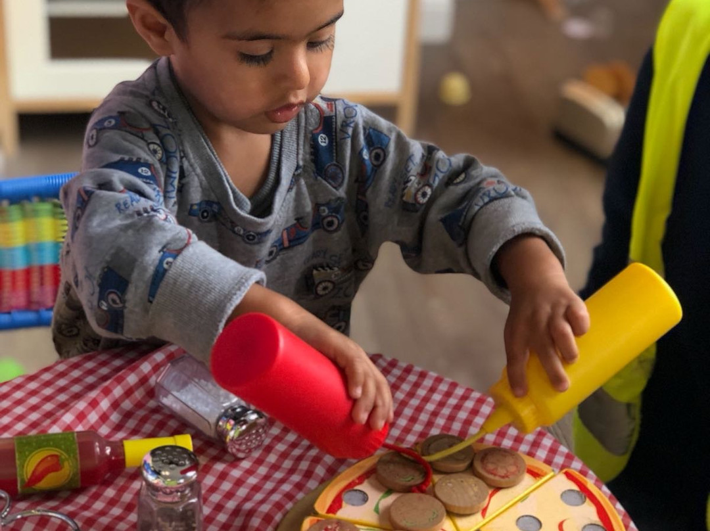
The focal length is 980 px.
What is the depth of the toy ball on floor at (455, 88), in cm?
288.1
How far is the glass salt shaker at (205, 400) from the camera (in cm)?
74.1
